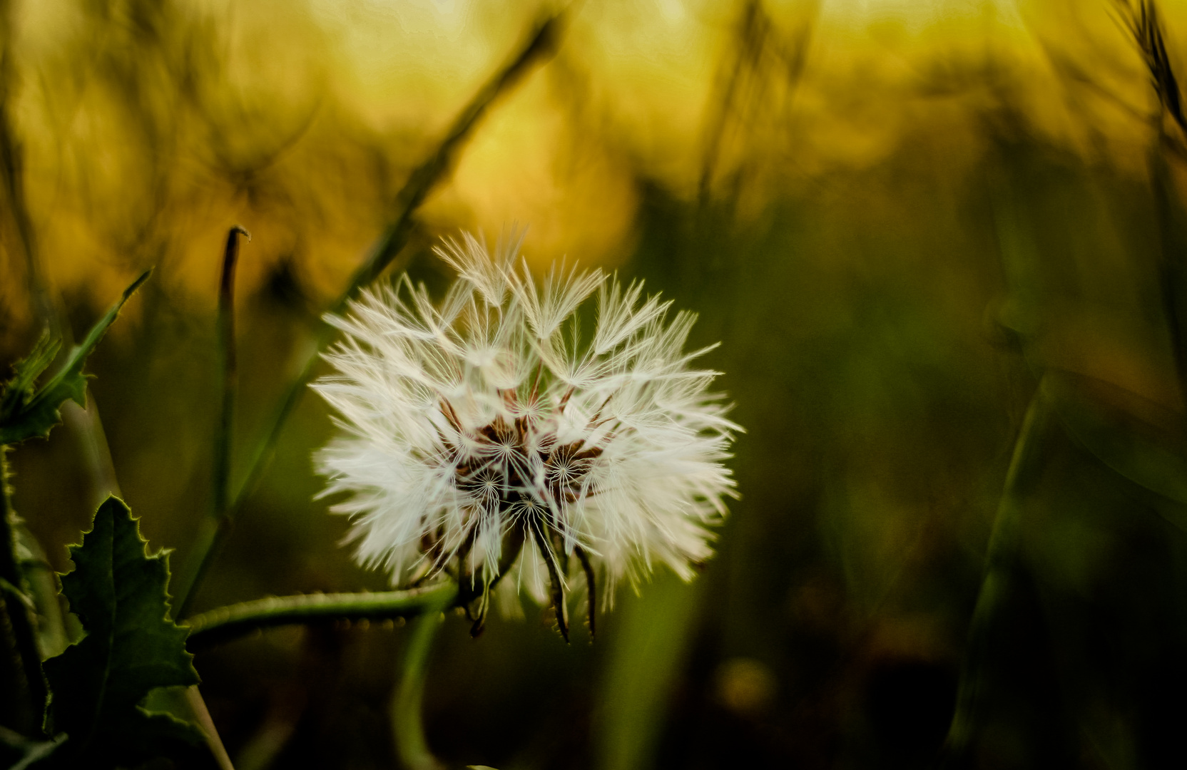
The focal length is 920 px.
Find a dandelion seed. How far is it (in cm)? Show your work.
Location: (523, 433)
Edge pixels: (317, 387), (730, 480)
Size in pixels = √((730 − 317)² + (480 − 387)²) = 423 px
Real size ≈ 4.3 cm
Depth = focal length × real size ÷ size in pixels = 920 × 4.3 ÷ 423 = 9.4 cm
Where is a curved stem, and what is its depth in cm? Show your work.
Location: (312, 611)
Edge pixels: (182, 623), (455, 594)
Size in pixels = √((455 − 182)² + (623 − 594)²) = 275 px
Real size ≈ 2.2 cm
Depth = focal length × real size ÷ size in pixels = 920 × 2.2 ÷ 275 = 7.4 cm
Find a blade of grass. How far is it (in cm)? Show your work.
Location: (997, 572)
Edge pixels: (951, 764), (1040, 383)
Size in pixels = √((1040 − 951)² + (764 − 383)²) = 391 px
Real size ≈ 4.9 cm
Depth = focal length × real size ÷ size in pixels = 920 × 4.9 ÷ 391 = 11.5 cm
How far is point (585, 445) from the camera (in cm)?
9.4
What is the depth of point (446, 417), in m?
0.097
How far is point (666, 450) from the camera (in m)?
0.092
